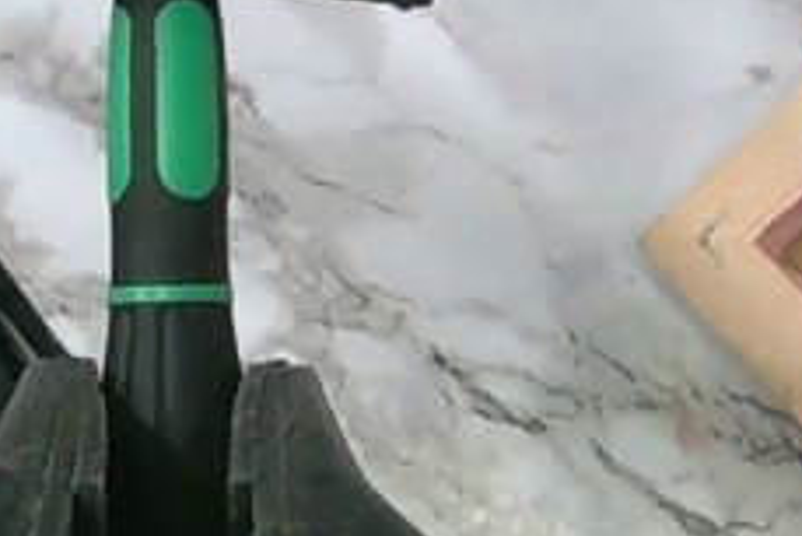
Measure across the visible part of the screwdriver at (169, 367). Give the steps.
Actual span ≈ 1.4 cm
Opposite edges: (103, 367), (239, 367)
Span in pixels = 239 - 103 = 136 px
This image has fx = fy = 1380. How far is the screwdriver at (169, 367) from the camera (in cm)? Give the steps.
Distance from the camera = focal length · actual span / span in pixels = 1380 · 1.4 / 136 = 14.2 cm
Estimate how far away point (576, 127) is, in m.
0.280
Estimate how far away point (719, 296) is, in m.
0.232
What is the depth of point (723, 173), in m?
0.238
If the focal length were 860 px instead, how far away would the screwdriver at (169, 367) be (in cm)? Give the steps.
Distance from the camera = focal length · actual span / span in pixels = 860 · 1.4 / 136 = 8.9 cm
